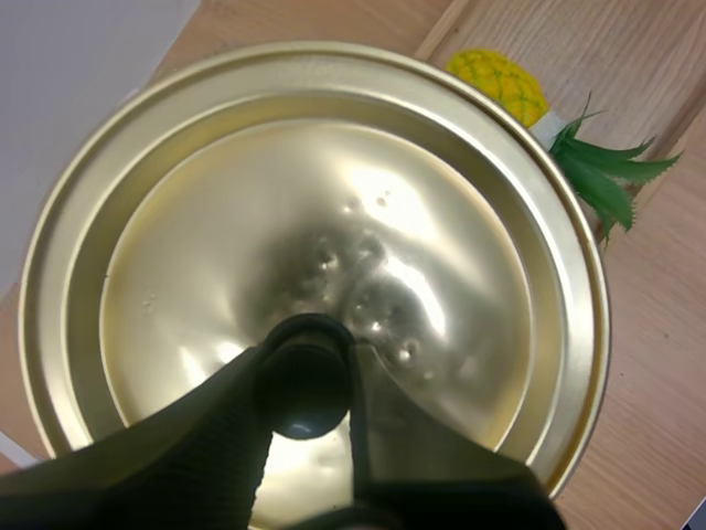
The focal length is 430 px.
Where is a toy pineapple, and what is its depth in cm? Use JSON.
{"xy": [597, 171], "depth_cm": 21.6}
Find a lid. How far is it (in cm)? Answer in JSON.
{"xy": [288, 179], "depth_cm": 14.9}
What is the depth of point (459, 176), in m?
0.150
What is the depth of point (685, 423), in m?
0.261
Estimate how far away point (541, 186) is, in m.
0.141
